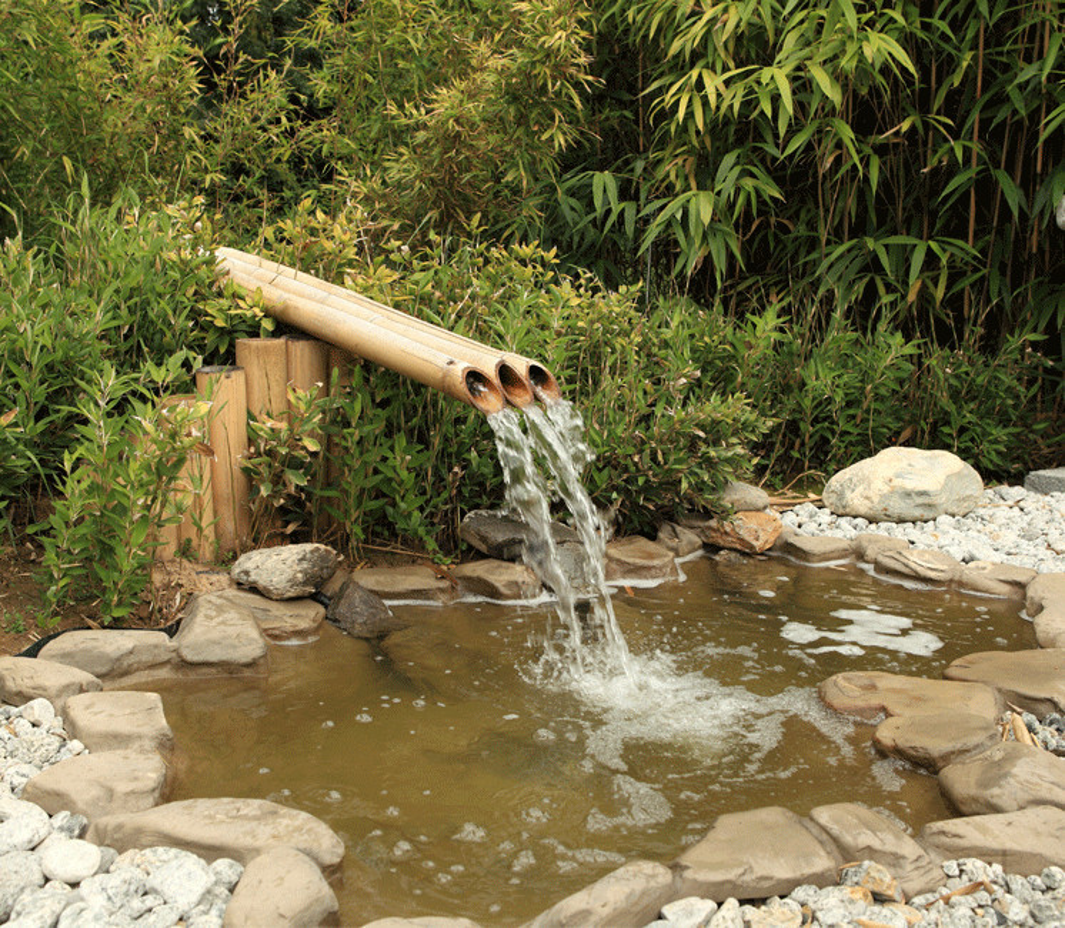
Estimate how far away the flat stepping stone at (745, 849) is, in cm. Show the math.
Edge pixels: (676, 884), (838, 856)
Actual span ≈ 32.4 cm
Span in the image = √((838 - 676)² + (884 - 856)²) = 164 px
Focal length ≈ 1030 px
Depth = focal length · actual span / span in the image = 1030 · 32.4 / 164 = 203.5 cm
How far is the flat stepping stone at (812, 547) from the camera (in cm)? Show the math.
Edge pixels: (775, 540), (852, 555)
Actual span ≈ 32.7 cm
Span in the image = √((852 - 775)² + (555 - 540)²) = 78 px
Depth = focal length · actual span / span in the image = 1030 · 32.7 / 78 = 431.8 cm
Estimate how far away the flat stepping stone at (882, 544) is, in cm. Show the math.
Edge pixels: (852, 542), (909, 547)
Actual span ≈ 23.6 cm
Span in the image = √((909 - 852)² + (547 - 542)²) = 57 px
Depth = focal length · actual span / span in the image = 1030 · 23.6 / 57 = 426.5 cm
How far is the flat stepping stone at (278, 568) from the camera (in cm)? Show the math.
Edge pixels: (231, 577), (337, 565)
Actual span ≈ 35.1 cm
Span in the image = √((337 - 231)² + (577 - 565)²) = 107 px
Depth = focal length · actual span / span in the image = 1030 · 35.1 / 107 = 337.9 cm
